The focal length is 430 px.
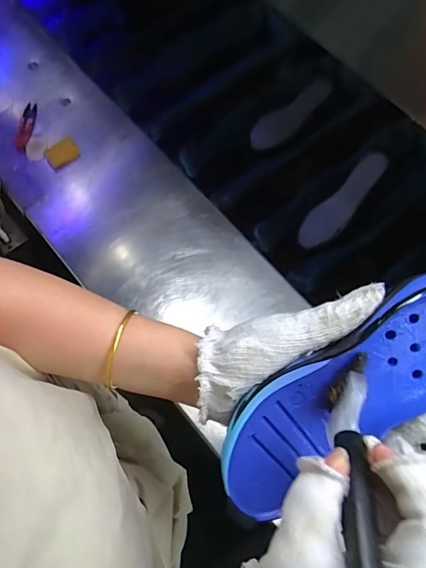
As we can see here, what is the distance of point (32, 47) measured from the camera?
0.828 m

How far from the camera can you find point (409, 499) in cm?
19.2

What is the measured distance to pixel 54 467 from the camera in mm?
197

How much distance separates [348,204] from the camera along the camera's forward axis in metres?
0.734

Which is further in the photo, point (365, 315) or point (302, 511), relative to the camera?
point (365, 315)

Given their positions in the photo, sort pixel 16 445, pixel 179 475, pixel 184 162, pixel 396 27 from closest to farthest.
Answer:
pixel 16 445
pixel 179 475
pixel 396 27
pixel 184 162

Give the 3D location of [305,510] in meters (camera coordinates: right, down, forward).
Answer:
(0.044, 0.108, 0.201)

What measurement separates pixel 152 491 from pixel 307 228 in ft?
1.673

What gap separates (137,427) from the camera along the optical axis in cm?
41.1

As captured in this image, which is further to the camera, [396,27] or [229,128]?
[229,128]

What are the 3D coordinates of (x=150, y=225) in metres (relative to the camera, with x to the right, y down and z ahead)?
(-0.099, -0.088, 0.684)

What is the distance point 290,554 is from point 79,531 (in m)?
0.101

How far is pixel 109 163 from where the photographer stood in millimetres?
737

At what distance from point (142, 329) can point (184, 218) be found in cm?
41.3

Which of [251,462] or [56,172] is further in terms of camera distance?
[56,172]

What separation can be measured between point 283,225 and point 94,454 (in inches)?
22.47

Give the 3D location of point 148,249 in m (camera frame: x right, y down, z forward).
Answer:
(-0.100, -0.050, 0.666)

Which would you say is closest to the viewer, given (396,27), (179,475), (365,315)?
(365,315)

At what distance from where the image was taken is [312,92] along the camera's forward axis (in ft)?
2.671

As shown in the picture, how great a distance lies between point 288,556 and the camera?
0.191 meters

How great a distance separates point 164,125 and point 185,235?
0.892 feet

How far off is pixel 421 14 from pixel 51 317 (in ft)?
2.129

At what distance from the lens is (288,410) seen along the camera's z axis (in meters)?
0.282
